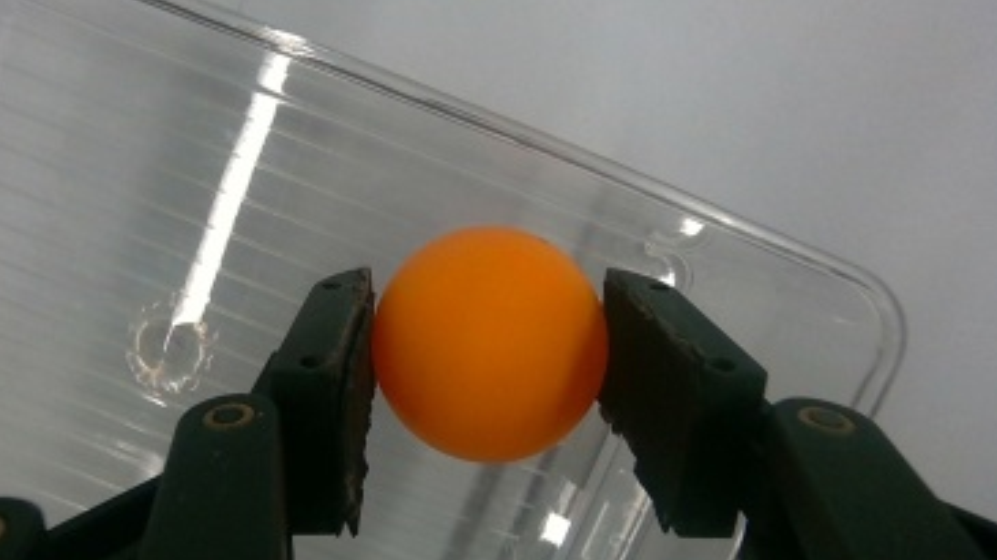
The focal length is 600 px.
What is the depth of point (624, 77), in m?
0.159
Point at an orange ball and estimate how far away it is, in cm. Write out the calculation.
Pixel: (490, 320)
Edges: (372, 344), (605, 344)
Size in pixels = 605 − 372 = 233 px
Real size ≈ 3.4 cm
Distance from the camera = focal length × real size / size in pixels = 600 × 3.4 / 233 = 8.8 cm
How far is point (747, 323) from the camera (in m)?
0.166
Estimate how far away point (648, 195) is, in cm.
16.2
